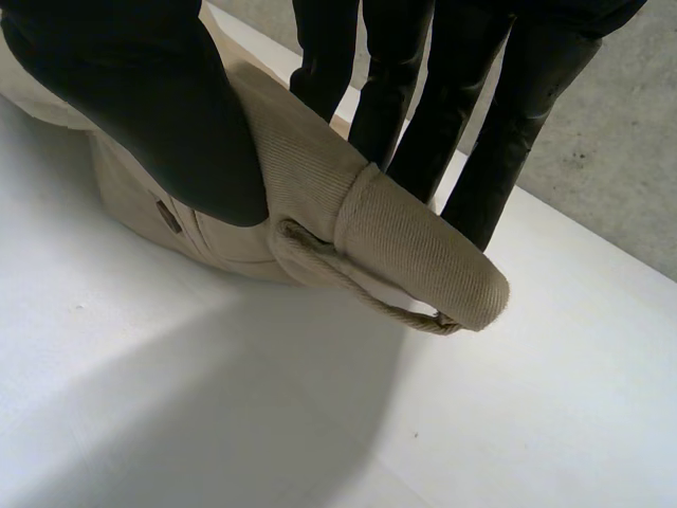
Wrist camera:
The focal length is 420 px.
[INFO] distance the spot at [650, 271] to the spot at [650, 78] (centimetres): 24
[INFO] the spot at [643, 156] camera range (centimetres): 53
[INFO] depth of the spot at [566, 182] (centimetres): 58
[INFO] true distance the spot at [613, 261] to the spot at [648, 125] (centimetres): 18
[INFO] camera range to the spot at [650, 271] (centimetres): 53
